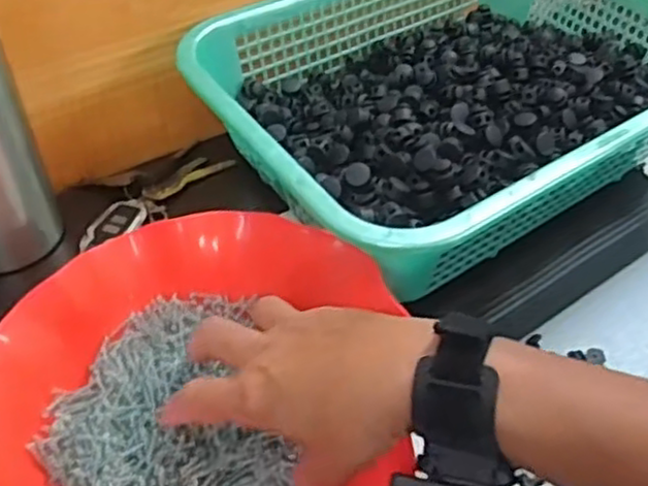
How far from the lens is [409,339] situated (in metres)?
0.317

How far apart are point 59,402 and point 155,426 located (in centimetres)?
5.3

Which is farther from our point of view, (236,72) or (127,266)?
(236,72)

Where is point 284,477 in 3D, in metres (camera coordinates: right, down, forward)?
(-0.018, 0.116, 0.392)

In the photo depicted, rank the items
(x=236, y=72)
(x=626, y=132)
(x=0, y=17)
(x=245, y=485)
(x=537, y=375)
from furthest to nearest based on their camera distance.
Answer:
(x=236, y=72)
(x=0, y=17)
(x=626, y=132)
(x=245, y=485)
(x=537, y=375)

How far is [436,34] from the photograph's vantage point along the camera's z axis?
2.218 ft

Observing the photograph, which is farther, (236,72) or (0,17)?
(236,72)

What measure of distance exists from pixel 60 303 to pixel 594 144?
1.136ft

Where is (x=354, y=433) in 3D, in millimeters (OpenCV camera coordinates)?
(15, 79, 323)

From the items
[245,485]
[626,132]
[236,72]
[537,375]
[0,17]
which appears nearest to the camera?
[537,375]

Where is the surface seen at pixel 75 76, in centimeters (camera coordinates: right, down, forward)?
(-18.8, -13.0, 56.4)

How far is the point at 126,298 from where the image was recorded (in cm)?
46.6

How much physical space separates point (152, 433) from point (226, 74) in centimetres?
29.8

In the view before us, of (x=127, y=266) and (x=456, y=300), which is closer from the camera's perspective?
(x=127, y=266)

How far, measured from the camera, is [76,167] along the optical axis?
0.605m

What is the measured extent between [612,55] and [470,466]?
413 millimetres

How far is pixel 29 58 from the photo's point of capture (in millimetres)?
539

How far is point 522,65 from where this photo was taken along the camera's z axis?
0.565 meters

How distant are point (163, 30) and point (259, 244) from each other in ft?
0.721

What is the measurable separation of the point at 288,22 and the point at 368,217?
9.34 inches

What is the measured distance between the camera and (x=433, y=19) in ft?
2.266

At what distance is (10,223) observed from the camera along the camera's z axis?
53.8cm

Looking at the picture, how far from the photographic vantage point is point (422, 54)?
0.662 metres
